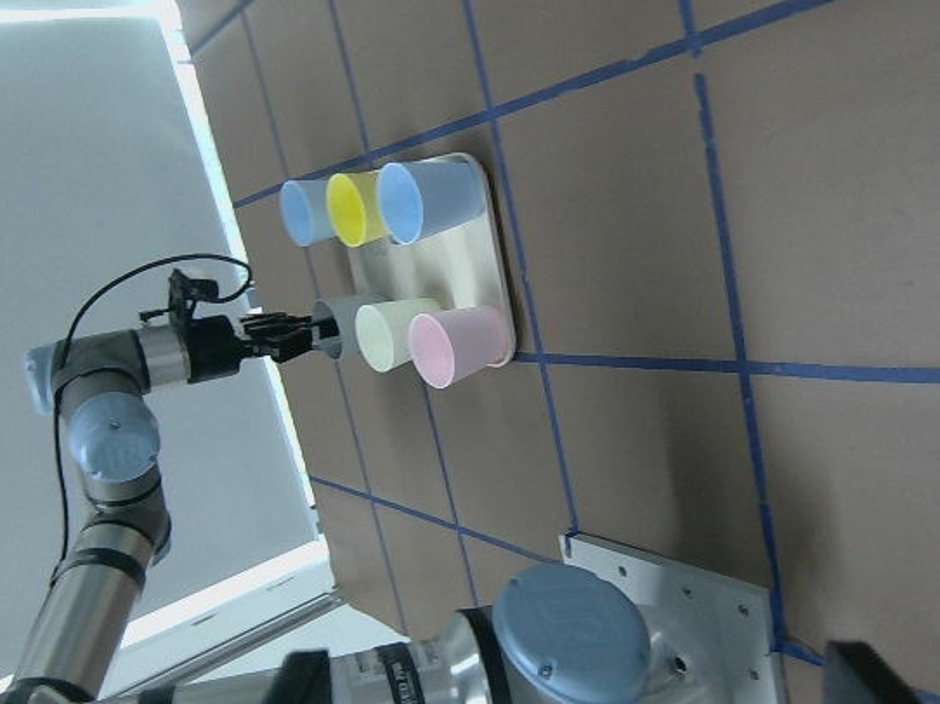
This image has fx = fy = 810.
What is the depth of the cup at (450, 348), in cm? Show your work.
Physical size ≈ 10.0 cm
Edges: (412, 354), (508, 339)
Size in pixels = √((508 − 412)² + (354 − 339)²) = 97 px
Distance from the camera = focal length × physical size / size in pixels = 810 × 10.0 / 97 = 83.5 cm
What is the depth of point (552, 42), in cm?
66.8
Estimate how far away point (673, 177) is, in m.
0.613
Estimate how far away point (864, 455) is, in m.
0.557
